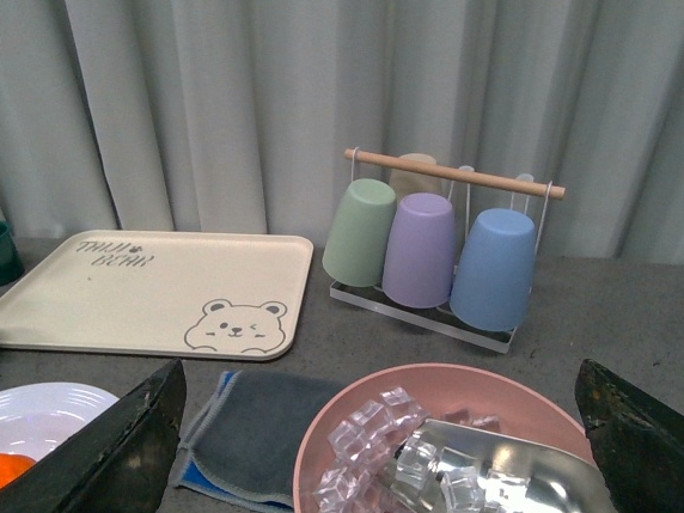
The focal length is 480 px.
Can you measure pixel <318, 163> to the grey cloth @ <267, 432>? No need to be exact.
about 38 cm
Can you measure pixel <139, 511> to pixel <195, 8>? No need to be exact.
about 61 cm
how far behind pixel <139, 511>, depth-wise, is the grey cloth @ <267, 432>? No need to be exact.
about 34 cm
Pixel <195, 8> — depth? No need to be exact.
about 57 cm
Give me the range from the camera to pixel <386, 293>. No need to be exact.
about 53 cm
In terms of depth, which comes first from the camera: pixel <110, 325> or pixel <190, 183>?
pixel <110, 325>
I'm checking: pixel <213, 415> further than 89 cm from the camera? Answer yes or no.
no
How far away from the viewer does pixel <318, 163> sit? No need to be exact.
about 67 cm
